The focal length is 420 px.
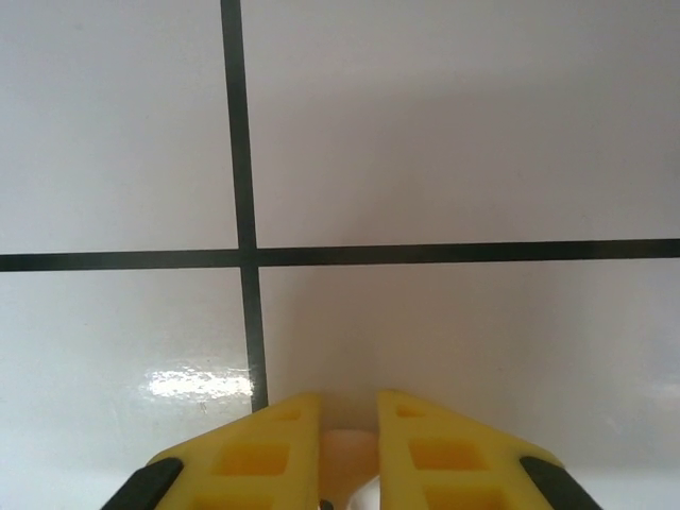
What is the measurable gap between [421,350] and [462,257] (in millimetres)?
22

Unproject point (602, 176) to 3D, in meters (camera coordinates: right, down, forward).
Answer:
(0.052, -0.016, 0.082)

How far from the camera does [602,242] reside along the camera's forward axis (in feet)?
0.278

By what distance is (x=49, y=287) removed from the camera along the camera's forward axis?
0.094 meters

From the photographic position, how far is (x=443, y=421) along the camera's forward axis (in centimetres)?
7.5

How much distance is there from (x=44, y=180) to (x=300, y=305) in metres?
0.061

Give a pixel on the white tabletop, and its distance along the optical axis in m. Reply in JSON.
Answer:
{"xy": [478, 128], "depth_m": 0.082}

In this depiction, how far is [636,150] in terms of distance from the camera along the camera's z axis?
0.266 feet

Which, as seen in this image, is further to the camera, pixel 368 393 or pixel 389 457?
pixel 368 393

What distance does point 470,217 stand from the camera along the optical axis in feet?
0.280

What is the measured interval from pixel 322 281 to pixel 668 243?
0.071m

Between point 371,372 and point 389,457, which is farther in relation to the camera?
point 371,372

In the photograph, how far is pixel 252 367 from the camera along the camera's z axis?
94 mm

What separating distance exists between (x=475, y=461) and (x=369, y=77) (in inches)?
2.83

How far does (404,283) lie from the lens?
3.50 inches

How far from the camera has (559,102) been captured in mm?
80

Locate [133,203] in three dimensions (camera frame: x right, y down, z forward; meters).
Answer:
(-0.044, -0.012, 0.089)
